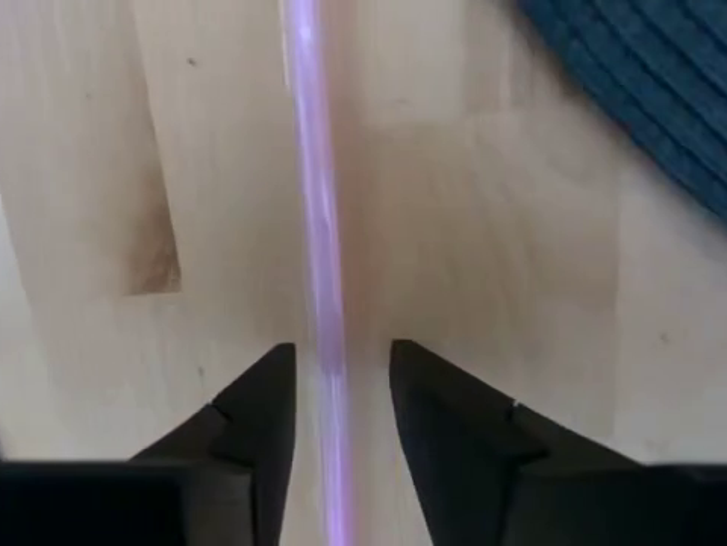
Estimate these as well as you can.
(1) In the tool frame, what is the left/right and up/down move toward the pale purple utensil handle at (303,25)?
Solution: 9 mm to the left and 68 mm up
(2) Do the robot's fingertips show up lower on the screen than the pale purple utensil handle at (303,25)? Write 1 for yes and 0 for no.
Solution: 1
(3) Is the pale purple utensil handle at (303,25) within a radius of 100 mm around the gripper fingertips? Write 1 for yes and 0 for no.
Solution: 1
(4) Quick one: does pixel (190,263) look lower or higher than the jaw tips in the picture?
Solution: higher
